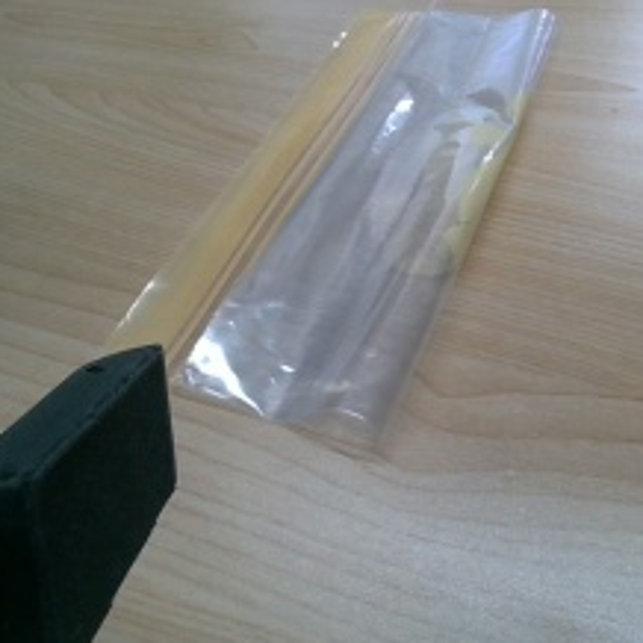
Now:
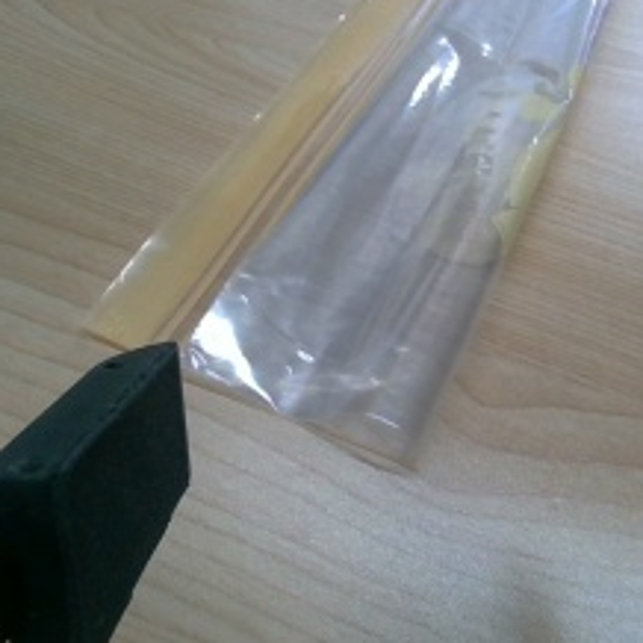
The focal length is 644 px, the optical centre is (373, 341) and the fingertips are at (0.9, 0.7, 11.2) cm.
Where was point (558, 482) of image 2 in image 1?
[511, 457]
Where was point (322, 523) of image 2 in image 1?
[305, 507]
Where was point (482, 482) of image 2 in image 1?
[443, 461]
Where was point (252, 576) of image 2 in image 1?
[245, 556]
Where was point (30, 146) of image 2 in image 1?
[49, 214]
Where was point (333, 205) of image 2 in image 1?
[308, 237]
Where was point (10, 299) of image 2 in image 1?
[37, 344]
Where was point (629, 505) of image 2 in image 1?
[576, 472]
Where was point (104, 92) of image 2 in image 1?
[110, 163]
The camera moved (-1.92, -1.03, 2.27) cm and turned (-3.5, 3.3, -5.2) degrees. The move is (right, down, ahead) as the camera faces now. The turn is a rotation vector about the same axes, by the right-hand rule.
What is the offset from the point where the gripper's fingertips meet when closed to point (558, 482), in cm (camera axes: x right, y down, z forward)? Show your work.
Match in image 1: (511, 457)
Lens distortion: small
Corrected for the turn = (511, 457) rotated by (3.5, -3.3, 5.2) degrees = (463, 426)
Shift in x = 463 − 558 = -95 px
Pixels from centre = 463 − 373 = 90 px
Depth = (focal length × move right − pixels from centre × move ahead) ÷ shift = (644 × (-1.92) − 90 × 2.27) ÷ (-95) = (-1236.48 − 204.3) ÷ (-95) = -1440.78 ÷ (-95) = 15.2 cm
Right of the camera = (x − centre x) × depth ÷ focal length = (558 − 373) × 15.2 ÷ 644 = 4.4 cm
Down from the camera = (y − centre y) × depth ÷ focal length = (482 − 341) × 15.2 ÷ 644 = 3.3 cm
Offset = (right, down, depth) − fingertips = (4.4, 3.3, 15.2) − (0.9, 0.7, 11.2) = (3.5, 2.6, 4.0) cm
Would the fingertips close on that exact spot? no
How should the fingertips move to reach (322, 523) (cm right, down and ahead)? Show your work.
Match in image 1: (305, 507)
Lens distortion: small
Corrected for the turn = (305, 507) rotated by (3.5, -3.3, 5.2) degrees = (255, 458)
Shift in x = 255 − 322 = -67 px
Pixels from centre = 255 − 373 = -118 px
Depth = (focal length × move right − pixels from centre × move ahead) ÷ shift = (644 × (-1.92) − (-118) × 2.27) ÷ (-67) = (-1236.48 − (-267.86)) ÷ (-67) = -968.62 ÷ (-67) = 14.5 cm
Right of the camera = (x − centre x) × depth ÷ focal length = (322 − 373) × 14.5 ÷ 644 = -1.1 cm
Down from the camera = (y − centre y) × depth ÷ focal length = (523 − 341) × 14.5 ÷ 644 = 4.1 cm
Offset = (right, down, depth) − fingertips = (-1.1, 4.1, 14.5) − (0.9, 0.7, 11.2) = (-2.0, 3.4, 3.3) cm
Would the fingertips close on that exact spot? no
